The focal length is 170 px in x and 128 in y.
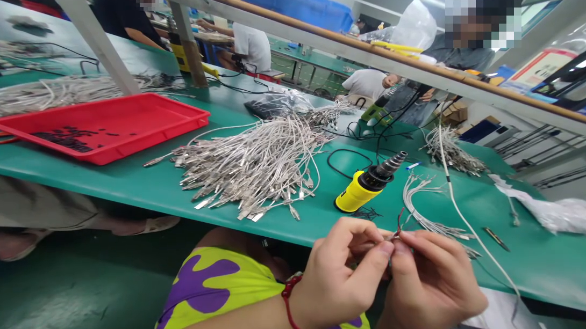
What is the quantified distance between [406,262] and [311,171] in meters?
0.468

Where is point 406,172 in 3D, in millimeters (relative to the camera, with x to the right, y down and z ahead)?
(516, 45, 684)

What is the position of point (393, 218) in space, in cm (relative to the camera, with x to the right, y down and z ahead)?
(31.5, 22.4, 47.5)

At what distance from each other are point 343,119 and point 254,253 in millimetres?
991

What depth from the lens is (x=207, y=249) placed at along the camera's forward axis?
53.4 centimetres

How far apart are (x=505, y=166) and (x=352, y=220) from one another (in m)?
1.682

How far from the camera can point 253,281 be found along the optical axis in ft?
1.383

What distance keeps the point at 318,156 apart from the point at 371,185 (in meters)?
0.341

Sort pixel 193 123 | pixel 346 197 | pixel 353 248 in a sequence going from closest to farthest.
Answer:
1. pixel 353 248
2. pixel 346 197
3. pixel 193 123

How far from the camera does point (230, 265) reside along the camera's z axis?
0.468 m

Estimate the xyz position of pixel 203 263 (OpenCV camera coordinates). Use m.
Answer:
(-0.225, 0.342, 0.481)

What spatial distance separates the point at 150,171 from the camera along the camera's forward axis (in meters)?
0.536

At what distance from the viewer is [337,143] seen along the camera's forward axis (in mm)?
790

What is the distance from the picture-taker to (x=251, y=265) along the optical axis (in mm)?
490

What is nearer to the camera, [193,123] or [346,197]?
[346,197]

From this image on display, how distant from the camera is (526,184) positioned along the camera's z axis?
76.6 centimetres

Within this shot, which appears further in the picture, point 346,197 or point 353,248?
point 346,197

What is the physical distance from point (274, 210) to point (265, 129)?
0.350 metres

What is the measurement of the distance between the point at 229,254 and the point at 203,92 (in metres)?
0.974

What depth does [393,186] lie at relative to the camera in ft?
2.003

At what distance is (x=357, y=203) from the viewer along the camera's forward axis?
0.418 metres

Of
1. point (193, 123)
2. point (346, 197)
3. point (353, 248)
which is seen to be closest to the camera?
point (353, 248)
